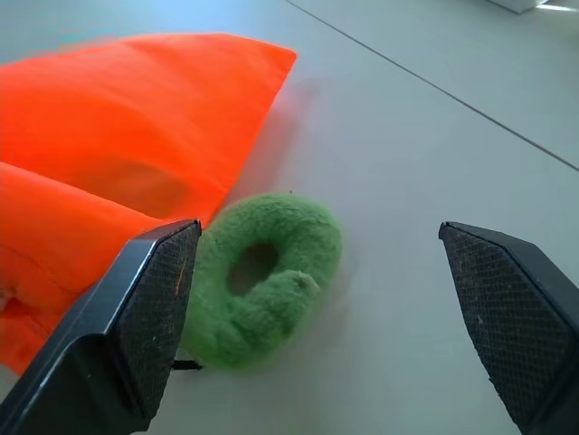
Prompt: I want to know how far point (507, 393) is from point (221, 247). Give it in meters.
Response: 0.096

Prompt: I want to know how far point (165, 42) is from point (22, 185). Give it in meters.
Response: 0.109

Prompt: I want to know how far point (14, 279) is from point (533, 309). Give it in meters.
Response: 0.132

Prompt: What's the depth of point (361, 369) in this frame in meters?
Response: 0.117

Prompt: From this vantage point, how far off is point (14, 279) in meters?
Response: 0.105

